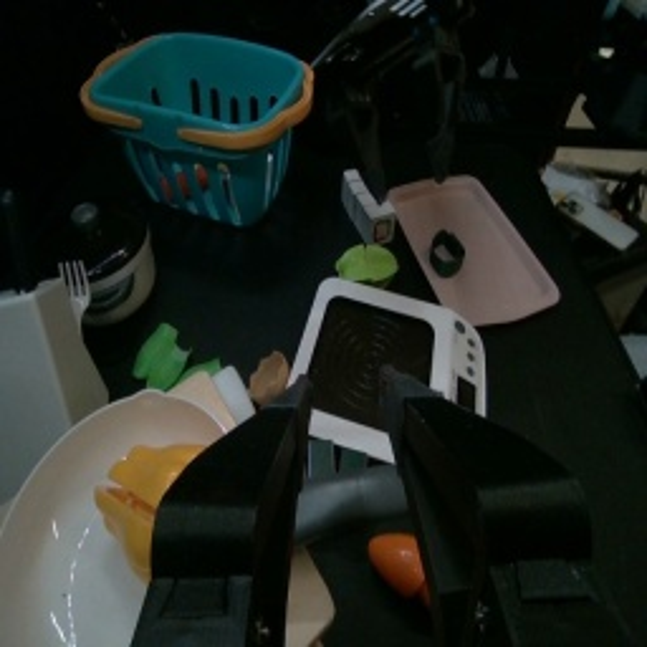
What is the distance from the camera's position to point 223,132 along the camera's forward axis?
0.405 m

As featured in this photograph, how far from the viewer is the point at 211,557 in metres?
0.070

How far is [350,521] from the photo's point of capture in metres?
0.183

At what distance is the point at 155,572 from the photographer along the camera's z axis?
0.069 metres

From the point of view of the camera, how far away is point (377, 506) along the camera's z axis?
18.2 centimetres

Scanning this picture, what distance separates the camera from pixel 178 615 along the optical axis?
0.226 ft

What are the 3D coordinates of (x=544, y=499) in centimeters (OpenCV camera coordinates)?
(4.0, 2.4, 7.2)

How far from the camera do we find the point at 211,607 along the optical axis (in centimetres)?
6.9

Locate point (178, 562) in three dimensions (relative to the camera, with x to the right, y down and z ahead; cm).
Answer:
(-2.6, 3.1, 7.0)

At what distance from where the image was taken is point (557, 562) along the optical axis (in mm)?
71

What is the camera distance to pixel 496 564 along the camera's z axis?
0.071 metres
